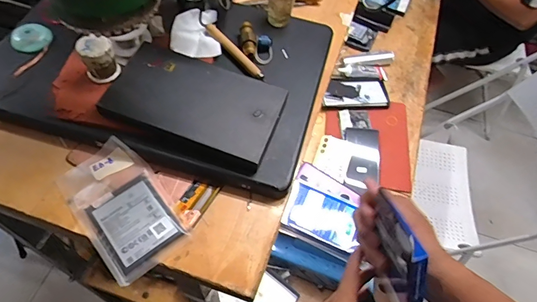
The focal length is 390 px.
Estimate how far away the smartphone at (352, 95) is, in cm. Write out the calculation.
Opposite edges: (323, 96), (389, 98)
Physical size across the view ≈ 16.9 cm
Size in the image = √((389 - 323)² + (98 - 96)²) = 66 px
Depth = focal length · physical size / size in the image = 390 · 16.9 / 66 = 99.9 cm
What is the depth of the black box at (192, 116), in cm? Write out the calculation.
Opposite edges: (113, 82), (271, 137)
Physical size across the view ≈ 18.1 cm
Size in the image = √((271 - 113)² + (137 - 82)²) = 167 px
Depth = focal length · physical size / size in the image = 390 · 18.1 / 167 = 42.3 cm
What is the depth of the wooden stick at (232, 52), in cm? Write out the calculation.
Opposite edges: (206, 24), (261, 78)
Physical size across the view ≈ 9.3 cm
Size in the image = √((261 - 206)² + (78 - 24)²) = 77 px
Depth = focal length · physical size / size in the image = 390 · 9.3 / 77 = 47.1 cm
